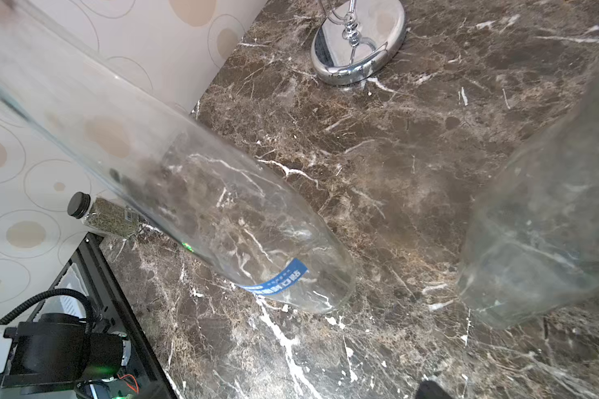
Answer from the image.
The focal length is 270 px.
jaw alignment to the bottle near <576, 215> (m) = 0.092 right / 0.055 up
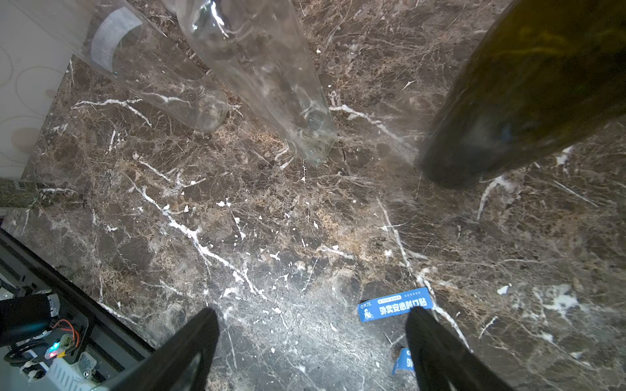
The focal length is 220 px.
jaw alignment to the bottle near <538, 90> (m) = 0.099 right / 0.083 up
